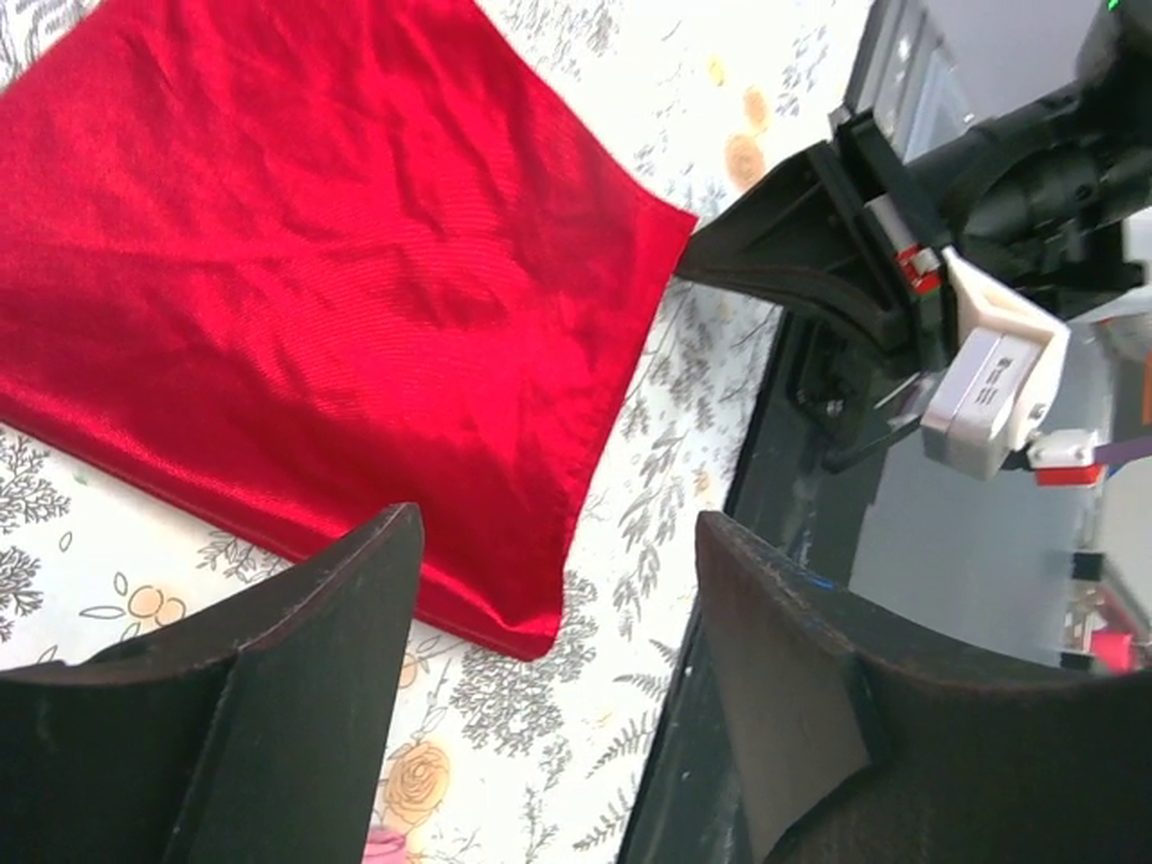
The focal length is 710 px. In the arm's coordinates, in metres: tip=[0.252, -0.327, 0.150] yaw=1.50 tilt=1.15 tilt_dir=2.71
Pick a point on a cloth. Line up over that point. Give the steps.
Cloth: pixel (330, 274)
Where the gripper would land: (335, 529)
Offset right in the image ≈ -0.008 m
Offset up in the image ≈ 0.091 m
Image right, in the arm's axes = (cos(yaw), sin(yaw)) = (cos(1.50), sin(1.50)) = (0.071, 0.997)
Image up, in the arm's axes = (-sin(yaw), cos(yaw)) = (-0.997, 0.071)
Move = offset right × image right + offset up × image up = -0.008 × (0.071, 0.997) + 0.091 × (-0.997, 0.071) = (-0.091, -0.002) m
Goal = tip + move = (0.252, -0.327) + (-0.091, -0.002) = (0.161, -0.329) m
Length of the move = √((-0.091)² + (-0.002)²) = 0.091 m
Lined up to begin with (within 0.02 m)? 0.091 ≥ 0.02, so no
